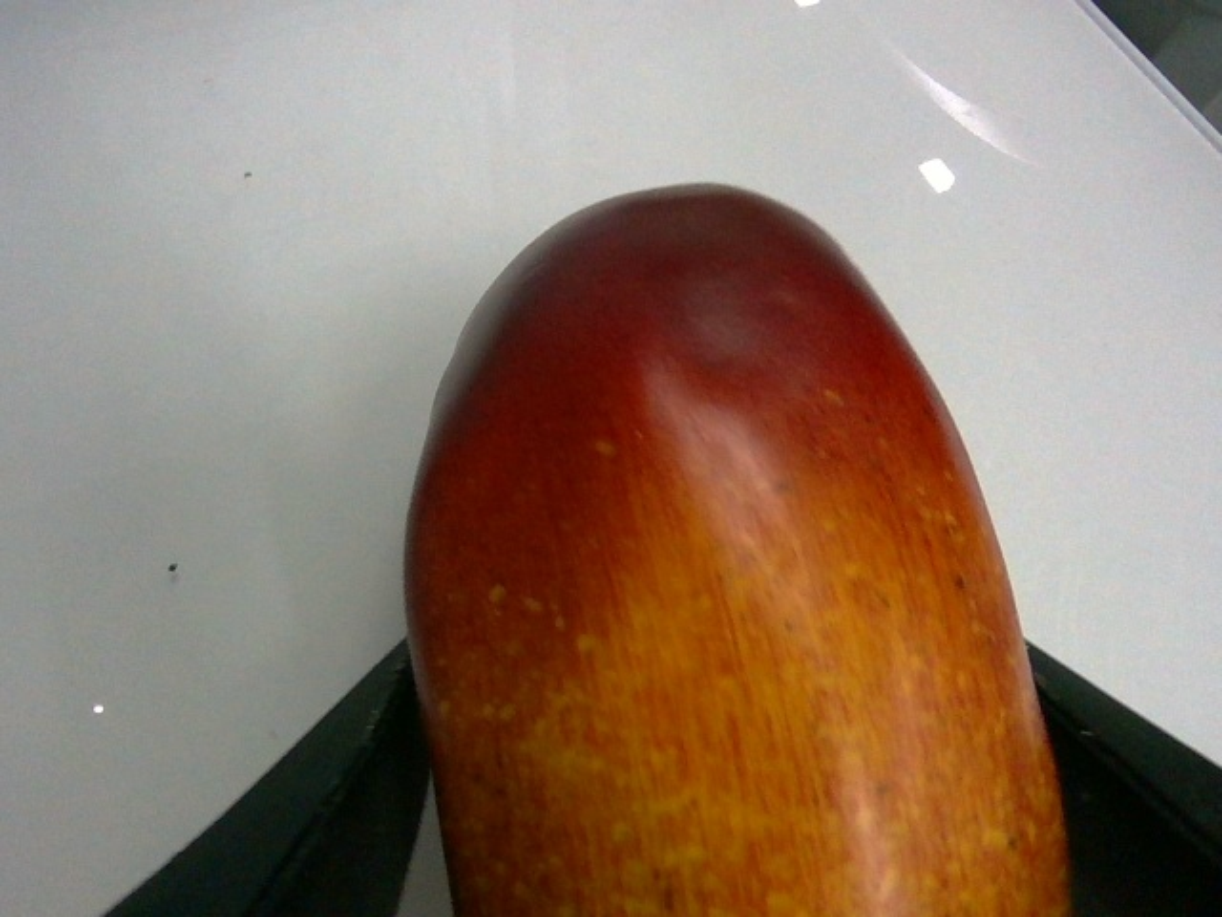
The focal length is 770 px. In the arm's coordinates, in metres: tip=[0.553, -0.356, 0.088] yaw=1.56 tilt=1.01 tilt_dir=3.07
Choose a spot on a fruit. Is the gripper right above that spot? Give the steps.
Fruit: at (726, 572)
Going straight down, the gripper lands at: (697, 648)
Error right in the picture ≈ -0.004 m
Error up in the picture ≈ -0.004 m
Picture right, in the arm's axes = (cos(yaw), sin(yaw)) = (cos(1.56), sin(1.56)) = (0.011, 1.000)
Picture up, in the arm's axes = (-sin(yaw), cos(yaw)) = (-1.000, 0.011)
Move = error right × picture right + error up × picture up = -0.004 × (0.011, 1.000) + (-0.004) × (-1.000, 0.011) = (0.004, -0.004) m
Goal = tip + move = (0.553, -0.356) + (0.004, -0.004) = (0.557, -0.360) m
Distance to move = √(0.004² + (-0.004)²) = 0.006 m
Lined up (within 0.02 m)? 0.006 < 0.02, so yes
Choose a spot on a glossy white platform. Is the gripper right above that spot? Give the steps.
Glossy white platform: at (189, 287)
Going straight down, the gripper lands at: (697, 648)
Error right in the picture ≈ -0.080 m
Error up in the picture ≈ 0.061 m
Picture right, in the arm's axes = (cos(yaw), sin(yaw)) = (cos(1.56), sin(1.56)) = (0.011, 1.000)
Picture up, in the arm's axes = (-sin(yaw), cos(yaw)) = (-1.000, 0.011)
Move = error right × picture right + error up × picture up = -0.080 × (0.011, 1.000) + 0.061 × (-1.000, 0.011) = (-0.062, -0.079) m
Goal = tip + move = (0.553, -0.356) + (-0.062, -0.079) = (0.491, -0.435) m
Distance to move = √((-0.062)² + (-0.079)²) = 0.100 m
Lined up (within 0.02 m)? 0.100 ≥ 0.02, so no
